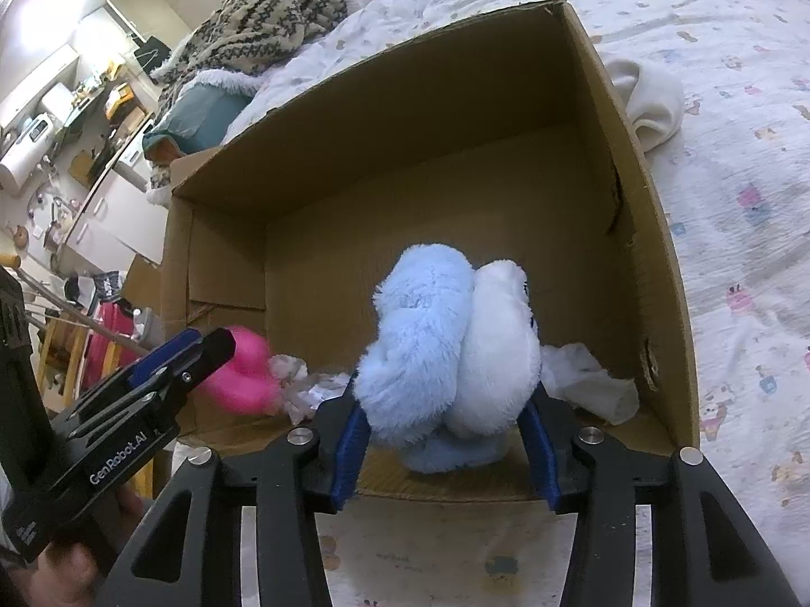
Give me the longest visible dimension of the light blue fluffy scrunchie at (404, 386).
Roughly 6.2 cm.
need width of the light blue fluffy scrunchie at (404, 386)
Roughly 2.3 cm.
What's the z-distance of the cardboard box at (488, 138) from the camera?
Roughly 21.0 cm.
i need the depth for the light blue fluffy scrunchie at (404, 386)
Roughly 8.5 cm.
